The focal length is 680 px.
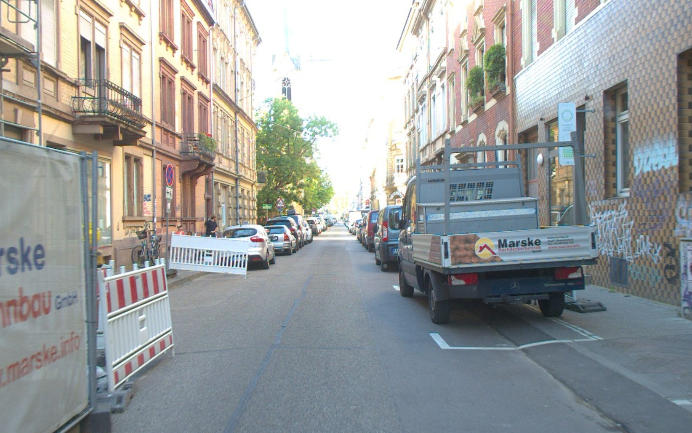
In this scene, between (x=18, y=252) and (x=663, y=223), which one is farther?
(x=663, y=223)

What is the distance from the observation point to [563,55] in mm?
15746

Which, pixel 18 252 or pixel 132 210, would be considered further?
pixel 132 210

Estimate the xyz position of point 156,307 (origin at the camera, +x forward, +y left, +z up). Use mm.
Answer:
(7375, 2059, -941)

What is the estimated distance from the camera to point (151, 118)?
2408 centimetres

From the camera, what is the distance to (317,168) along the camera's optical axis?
74.8 metres

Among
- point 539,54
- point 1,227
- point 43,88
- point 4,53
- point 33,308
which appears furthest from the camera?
point 539,54

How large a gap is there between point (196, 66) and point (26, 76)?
55.8 feet

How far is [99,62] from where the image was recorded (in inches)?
782

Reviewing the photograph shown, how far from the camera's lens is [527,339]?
854 centimetres

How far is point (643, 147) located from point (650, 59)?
1398 millimetres

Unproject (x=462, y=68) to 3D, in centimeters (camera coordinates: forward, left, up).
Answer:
(2871, -491, 593)

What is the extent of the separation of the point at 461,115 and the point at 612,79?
16.0 meters

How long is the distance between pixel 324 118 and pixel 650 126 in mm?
56177

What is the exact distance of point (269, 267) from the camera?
22193 mm

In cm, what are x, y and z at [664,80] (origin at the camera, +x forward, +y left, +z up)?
(1091, -508, 207)

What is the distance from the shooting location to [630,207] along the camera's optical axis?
12247mm

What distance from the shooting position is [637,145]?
1192cm

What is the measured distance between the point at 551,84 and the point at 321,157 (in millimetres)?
58813

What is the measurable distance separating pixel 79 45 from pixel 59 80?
1.74 m

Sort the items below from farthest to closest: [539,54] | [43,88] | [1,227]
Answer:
[539,54]
[43,88]
[1,227]

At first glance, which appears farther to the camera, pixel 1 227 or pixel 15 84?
pixel 15 84

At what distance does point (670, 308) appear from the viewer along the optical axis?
9.93m
